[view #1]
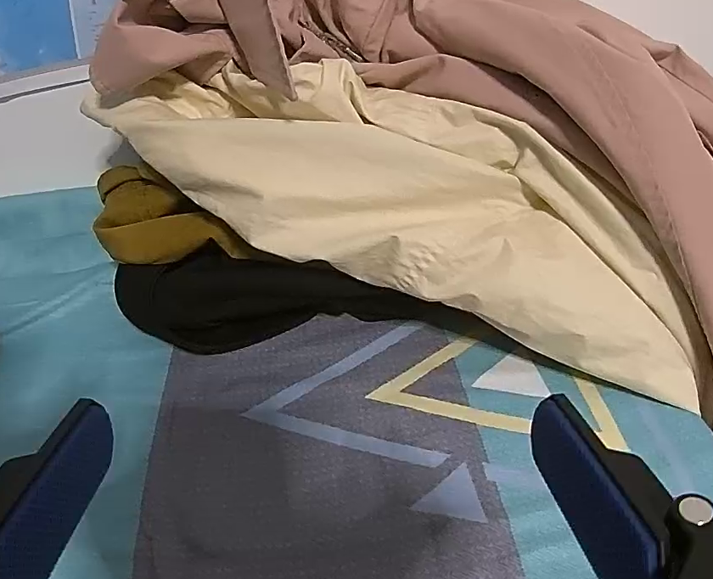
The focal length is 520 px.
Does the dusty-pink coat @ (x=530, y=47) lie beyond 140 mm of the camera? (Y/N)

Y

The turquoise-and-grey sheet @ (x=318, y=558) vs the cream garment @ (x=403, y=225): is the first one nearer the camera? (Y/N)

Y

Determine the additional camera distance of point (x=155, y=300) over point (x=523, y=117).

49 mm

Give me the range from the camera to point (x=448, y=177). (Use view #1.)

265 mm

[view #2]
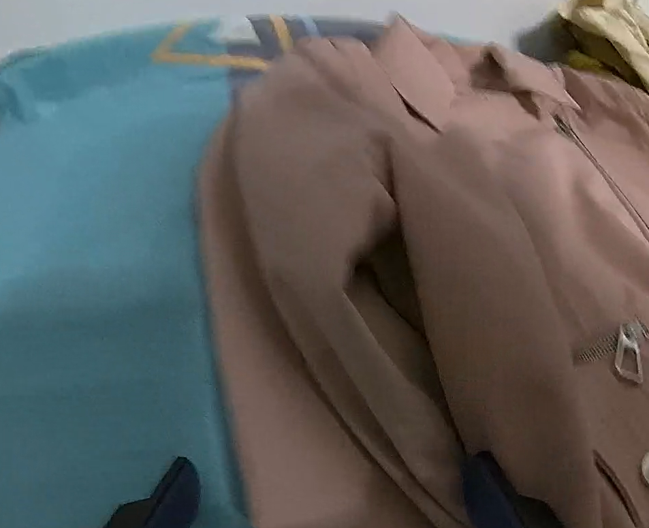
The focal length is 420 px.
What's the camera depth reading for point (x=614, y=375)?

155 mm

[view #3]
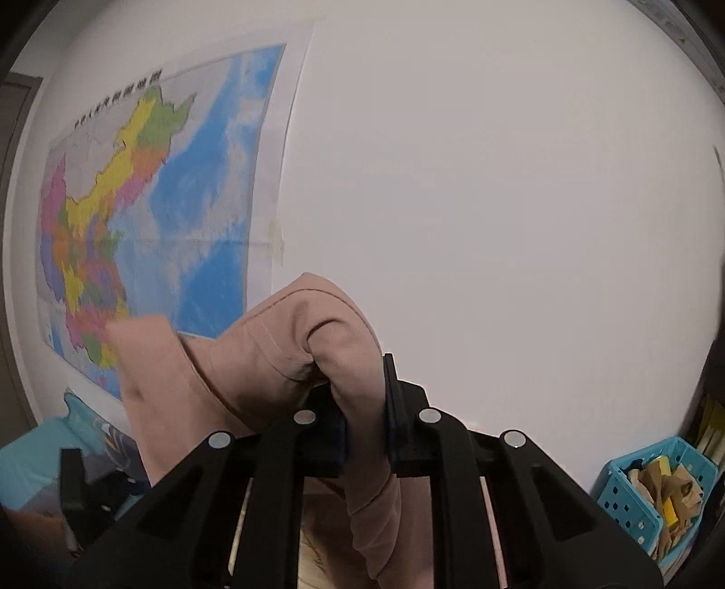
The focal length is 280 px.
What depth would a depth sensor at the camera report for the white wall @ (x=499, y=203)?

277 mm

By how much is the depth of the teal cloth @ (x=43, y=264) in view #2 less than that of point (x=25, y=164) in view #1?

222 mm

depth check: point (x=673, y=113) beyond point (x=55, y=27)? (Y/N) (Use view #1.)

N

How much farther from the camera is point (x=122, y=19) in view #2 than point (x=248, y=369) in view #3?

229 mm

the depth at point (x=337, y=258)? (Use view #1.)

270 mm

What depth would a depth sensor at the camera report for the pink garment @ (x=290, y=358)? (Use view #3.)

89 mm

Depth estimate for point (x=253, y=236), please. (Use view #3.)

322 mm

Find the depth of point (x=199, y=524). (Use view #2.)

103 mm

